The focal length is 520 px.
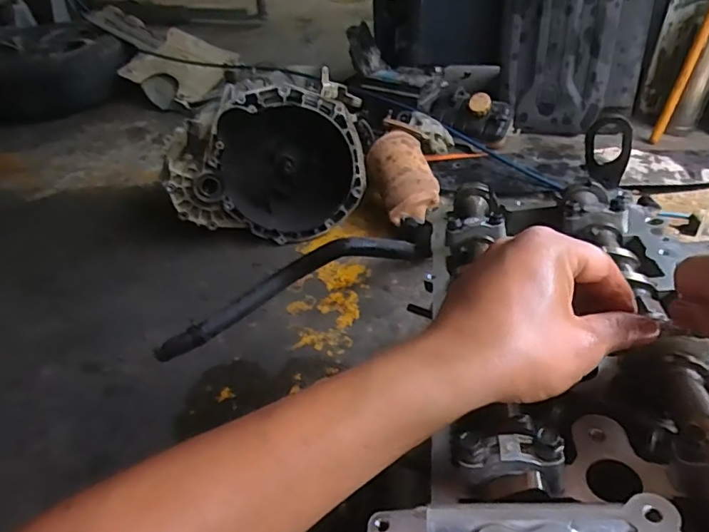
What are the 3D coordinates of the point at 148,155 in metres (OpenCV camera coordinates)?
(-0.645, -0.346, 1.612)

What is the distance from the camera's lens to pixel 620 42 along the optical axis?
4.605 ft

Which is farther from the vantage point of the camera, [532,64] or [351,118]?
[532,64]

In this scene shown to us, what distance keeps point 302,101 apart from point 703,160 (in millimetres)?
1080

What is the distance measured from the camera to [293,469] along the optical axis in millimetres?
228

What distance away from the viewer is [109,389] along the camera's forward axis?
98.4cm

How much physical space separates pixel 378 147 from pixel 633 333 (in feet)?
3.334

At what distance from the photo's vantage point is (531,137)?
1565 mm

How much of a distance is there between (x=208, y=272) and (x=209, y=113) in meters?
0.362

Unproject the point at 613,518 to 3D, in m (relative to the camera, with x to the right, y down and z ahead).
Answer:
(0.100, 0.097, 0.199)

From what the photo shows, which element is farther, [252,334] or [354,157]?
[354,157]

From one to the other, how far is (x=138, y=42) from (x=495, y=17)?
1.275 m

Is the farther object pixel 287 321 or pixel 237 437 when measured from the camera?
pixel 287 321

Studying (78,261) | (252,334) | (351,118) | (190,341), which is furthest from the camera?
(78,261)

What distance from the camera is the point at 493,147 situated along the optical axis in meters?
1.489

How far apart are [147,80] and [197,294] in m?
0.972

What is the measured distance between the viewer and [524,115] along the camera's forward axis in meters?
1.505

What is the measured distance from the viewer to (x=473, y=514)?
21.2 centimetres

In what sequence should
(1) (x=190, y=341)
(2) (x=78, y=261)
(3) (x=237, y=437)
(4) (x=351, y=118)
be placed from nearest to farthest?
(3) (x=237, y=437) → (1) (x=190, y=341) → (4) (x=351, y=118) → (2) (x=78, y=261)

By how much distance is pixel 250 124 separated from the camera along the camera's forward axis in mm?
1076

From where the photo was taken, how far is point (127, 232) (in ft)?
4.426

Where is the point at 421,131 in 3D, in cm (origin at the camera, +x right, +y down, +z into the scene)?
(16.5, -33.3, 127.8)

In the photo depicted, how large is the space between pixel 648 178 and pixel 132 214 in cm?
134.7
